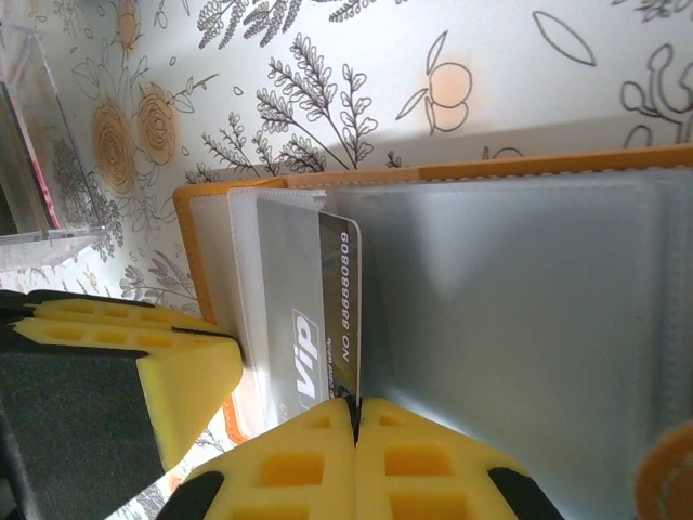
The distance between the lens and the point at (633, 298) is 2.6 in.
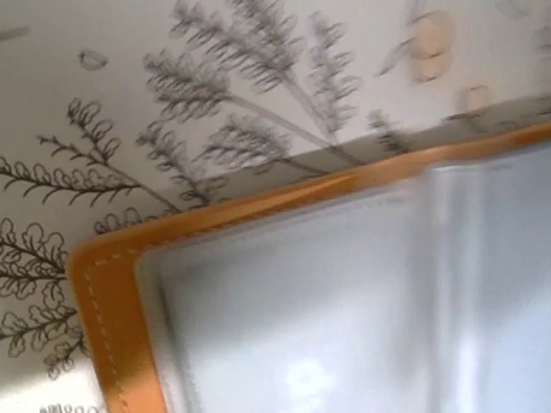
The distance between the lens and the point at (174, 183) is 4.0 in.
